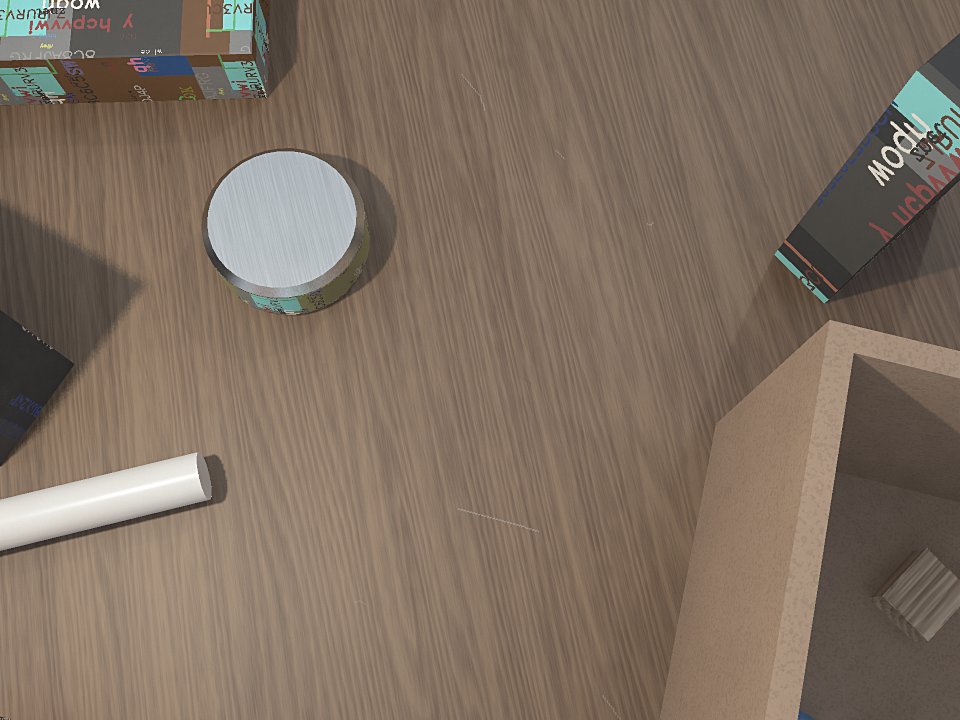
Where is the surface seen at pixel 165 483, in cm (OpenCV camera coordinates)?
(-15.3, 6.0, 48.1)

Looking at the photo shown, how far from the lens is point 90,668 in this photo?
0.48 m

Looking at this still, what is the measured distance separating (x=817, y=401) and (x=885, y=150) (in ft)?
0.44

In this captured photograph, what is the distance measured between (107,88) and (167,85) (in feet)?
0.11

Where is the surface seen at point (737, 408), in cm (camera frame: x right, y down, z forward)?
(12.4, 2.3, 47.5)

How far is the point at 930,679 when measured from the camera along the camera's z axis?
0.48m

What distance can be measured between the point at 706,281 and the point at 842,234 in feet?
0.27

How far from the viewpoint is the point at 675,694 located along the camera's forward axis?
456 mm

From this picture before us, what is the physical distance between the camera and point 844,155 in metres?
0.56

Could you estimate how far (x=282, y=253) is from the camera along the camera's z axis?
1.658 ft

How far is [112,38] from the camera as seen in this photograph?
0.53 m

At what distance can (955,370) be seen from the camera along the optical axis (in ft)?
1.15

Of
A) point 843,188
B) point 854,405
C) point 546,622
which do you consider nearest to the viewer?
point 854,405

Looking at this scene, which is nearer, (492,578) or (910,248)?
(492,578)

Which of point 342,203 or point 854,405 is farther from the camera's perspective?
point 342,203

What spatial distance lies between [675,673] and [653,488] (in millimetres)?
92

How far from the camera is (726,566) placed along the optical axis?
1.373 feet
